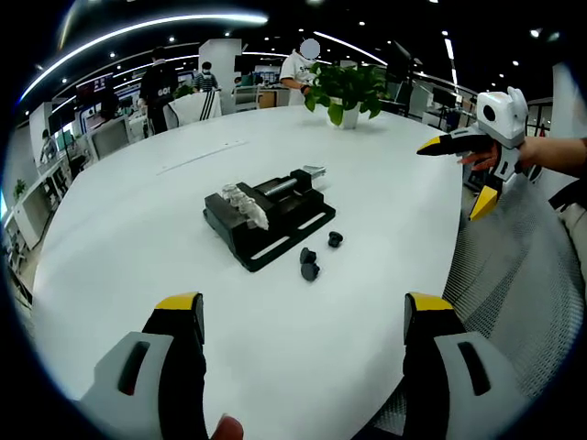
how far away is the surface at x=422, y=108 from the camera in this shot 4.02 metres.
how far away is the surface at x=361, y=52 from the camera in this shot 4.07 metres.
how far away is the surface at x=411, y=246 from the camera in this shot 0.24 metres.
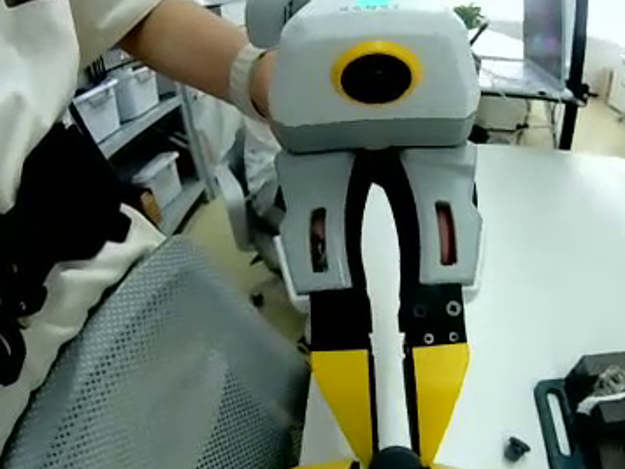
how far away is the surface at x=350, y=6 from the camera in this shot 0.09 metres.
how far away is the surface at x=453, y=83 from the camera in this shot 0.10 metres.
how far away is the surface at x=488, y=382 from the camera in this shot 0.26 metres.
